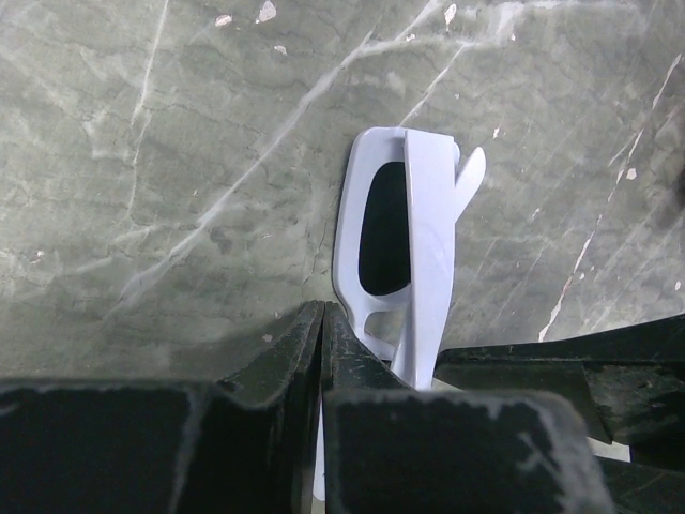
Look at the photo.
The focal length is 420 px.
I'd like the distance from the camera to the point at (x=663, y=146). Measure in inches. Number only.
9.0

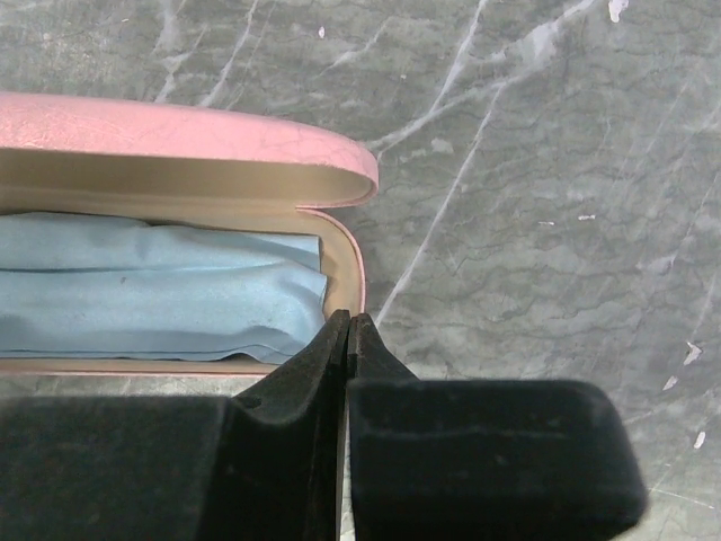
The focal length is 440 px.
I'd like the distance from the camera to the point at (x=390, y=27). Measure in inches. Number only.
6.6

